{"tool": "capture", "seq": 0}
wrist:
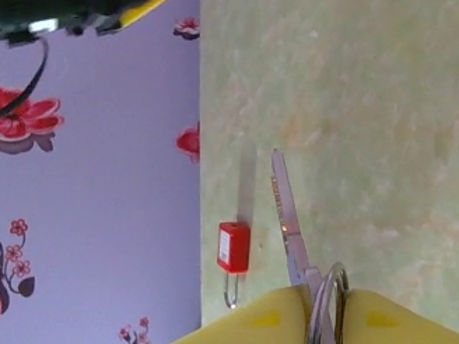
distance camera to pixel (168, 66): 82.6 centimeters
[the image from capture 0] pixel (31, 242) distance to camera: 74.4 centimeters
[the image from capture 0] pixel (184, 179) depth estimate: 82.0 centimeters
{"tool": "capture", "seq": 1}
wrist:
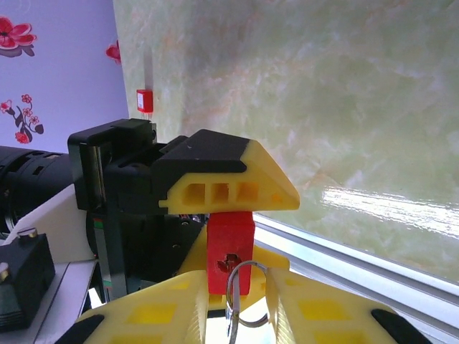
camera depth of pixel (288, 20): 29.6 centimeters
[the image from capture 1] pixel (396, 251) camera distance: 25.6 centimeters
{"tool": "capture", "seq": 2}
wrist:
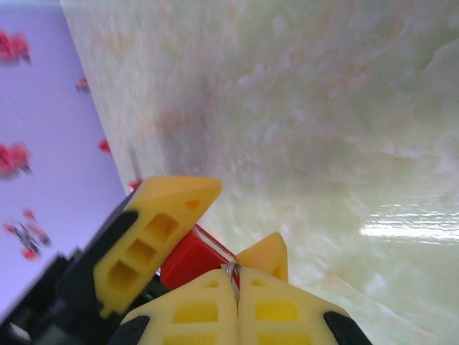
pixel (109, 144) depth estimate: 67.3 centimeters
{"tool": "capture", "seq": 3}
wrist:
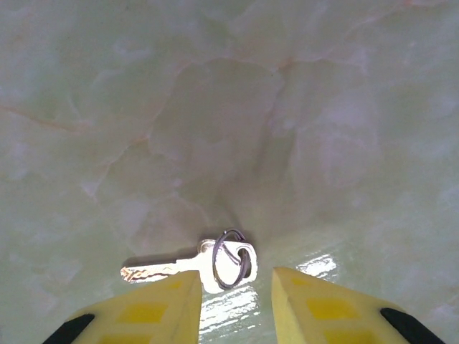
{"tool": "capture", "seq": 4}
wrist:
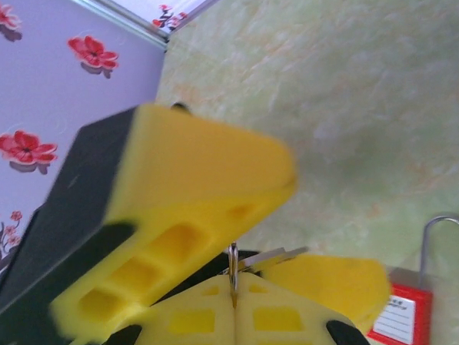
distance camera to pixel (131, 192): 5.5 centimeters
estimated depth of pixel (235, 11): 53.9 centimeters
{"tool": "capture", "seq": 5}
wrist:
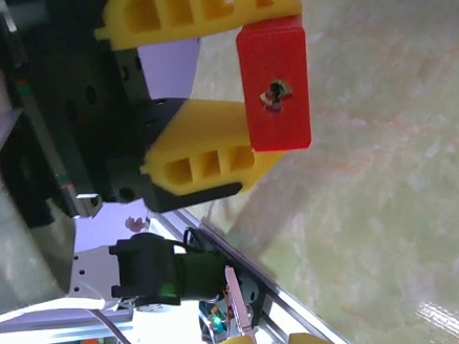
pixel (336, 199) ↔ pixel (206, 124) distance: 25.2 centimeters
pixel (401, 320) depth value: 30.6 centimeters
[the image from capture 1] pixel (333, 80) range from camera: 27.1 centimeters
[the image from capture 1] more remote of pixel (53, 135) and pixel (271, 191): pixel (53, 135)
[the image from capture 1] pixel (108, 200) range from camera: 11.9 centimeters
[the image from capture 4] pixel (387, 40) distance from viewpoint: 30.1 centimeters
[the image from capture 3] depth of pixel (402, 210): 10.7 centimeters
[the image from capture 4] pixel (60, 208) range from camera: 6.9 centimeters
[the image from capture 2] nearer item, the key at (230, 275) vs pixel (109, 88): the key at (230, 275)
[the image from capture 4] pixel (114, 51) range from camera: 75.4 centimeters
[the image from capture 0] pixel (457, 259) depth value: 29.6 centimeters
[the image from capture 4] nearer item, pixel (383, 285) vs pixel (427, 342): pixel (383, 285)
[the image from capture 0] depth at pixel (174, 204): 81.0 centimeters
